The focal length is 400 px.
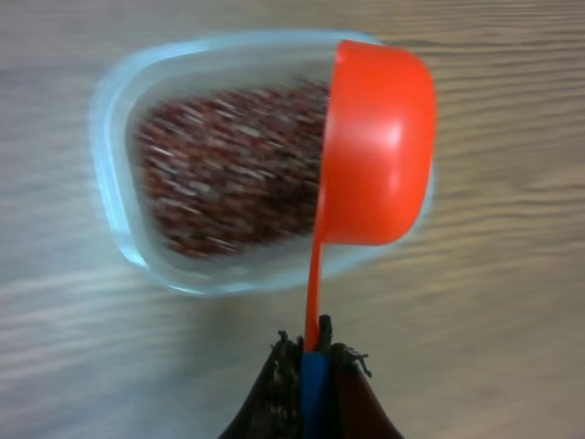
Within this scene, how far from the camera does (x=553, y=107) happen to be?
0.321 metres

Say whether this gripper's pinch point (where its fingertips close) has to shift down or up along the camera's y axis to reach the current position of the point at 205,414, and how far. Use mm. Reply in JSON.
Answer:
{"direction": "down", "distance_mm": 89}

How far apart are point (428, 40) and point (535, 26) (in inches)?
4.28

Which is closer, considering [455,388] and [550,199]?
[455,388]

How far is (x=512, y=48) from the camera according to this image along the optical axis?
1.015 ft

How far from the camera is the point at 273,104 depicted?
0.228 metres

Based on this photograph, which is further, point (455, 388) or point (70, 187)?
point (455, 388)

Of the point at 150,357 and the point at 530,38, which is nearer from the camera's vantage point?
the point at 150,357

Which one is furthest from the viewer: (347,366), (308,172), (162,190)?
(308,172)

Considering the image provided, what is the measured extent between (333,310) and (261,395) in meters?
0.214

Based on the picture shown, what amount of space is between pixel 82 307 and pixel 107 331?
2.0 cm

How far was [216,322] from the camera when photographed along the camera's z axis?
256mm

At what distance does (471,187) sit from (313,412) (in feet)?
0.906

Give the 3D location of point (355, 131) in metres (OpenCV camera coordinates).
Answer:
(0.015, -0.021, 0.095)

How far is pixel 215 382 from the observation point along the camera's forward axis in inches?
10.09

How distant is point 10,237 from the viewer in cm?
22.9

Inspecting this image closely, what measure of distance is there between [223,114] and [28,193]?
11.7 cm

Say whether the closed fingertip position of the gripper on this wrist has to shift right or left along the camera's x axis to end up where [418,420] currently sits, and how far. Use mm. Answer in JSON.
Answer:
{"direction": "right", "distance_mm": 89}

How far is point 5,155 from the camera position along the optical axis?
0.227 metres

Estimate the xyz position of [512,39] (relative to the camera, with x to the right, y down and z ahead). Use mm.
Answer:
(181, -148, 309)

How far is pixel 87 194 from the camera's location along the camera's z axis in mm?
237

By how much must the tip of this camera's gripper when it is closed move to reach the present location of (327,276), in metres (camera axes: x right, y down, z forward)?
(0.017, 0.005, 0.179)

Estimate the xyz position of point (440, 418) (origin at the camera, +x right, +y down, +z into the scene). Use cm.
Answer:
(11.5, 15.5, 29.7)

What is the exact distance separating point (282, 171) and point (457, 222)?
0.153 metres

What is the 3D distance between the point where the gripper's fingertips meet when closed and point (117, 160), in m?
0.129

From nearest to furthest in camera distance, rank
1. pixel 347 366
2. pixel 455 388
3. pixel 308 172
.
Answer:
1. pixel 347 366
2. pixel 308 172
3. pixel 455 388

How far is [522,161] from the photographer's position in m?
0.313
